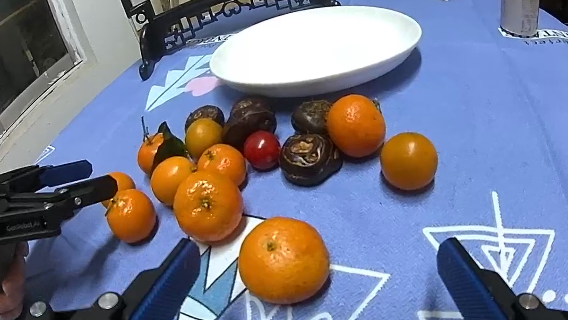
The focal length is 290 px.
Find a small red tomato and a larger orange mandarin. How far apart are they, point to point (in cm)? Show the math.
Small red tomato: pixel (261, 147), depth ~ 21.1 cm
Larger orange mandarin: pixel (208, 205), depth ~ 16.2 cm
Gap in the image plane ~ 4.2 cm
Depth gap = 21.1 - 16.2 = 4.9 cm
Distance = sqrt(gap in the image plane**2 + depth gap**2) = sqrt(4.2**2 + 4.9**2) = 6.5 cm
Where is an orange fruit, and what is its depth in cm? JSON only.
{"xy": [284, 262], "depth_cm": 12.5}
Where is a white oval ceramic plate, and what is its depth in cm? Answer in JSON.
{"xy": [313, 51], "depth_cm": 35.6}
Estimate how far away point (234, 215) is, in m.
0.171
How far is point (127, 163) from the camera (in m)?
0.267
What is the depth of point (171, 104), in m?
0.343
